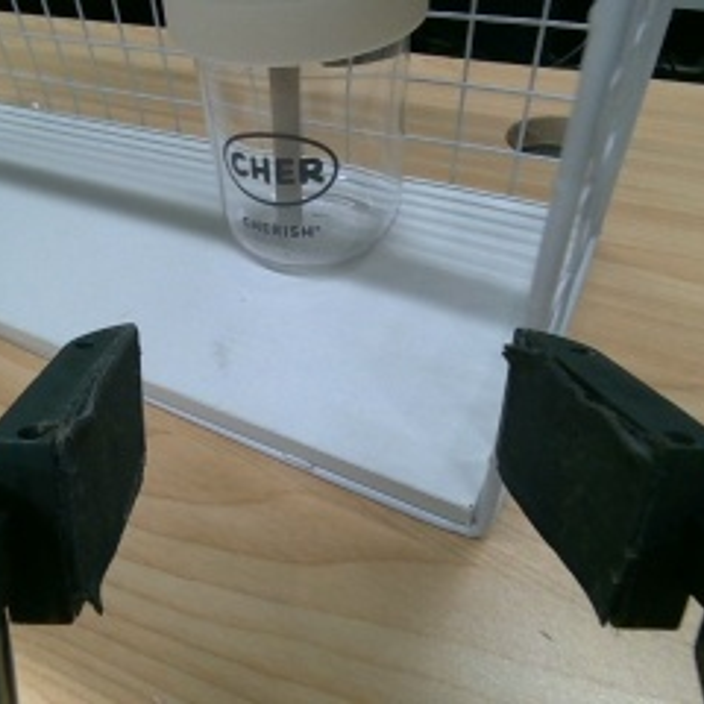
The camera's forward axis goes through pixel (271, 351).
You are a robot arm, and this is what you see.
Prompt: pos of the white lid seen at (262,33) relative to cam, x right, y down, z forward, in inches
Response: (-0.1, -3.5, 7.1)

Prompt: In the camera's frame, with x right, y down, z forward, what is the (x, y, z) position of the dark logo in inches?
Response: (0.1, -2.4, 8.2)

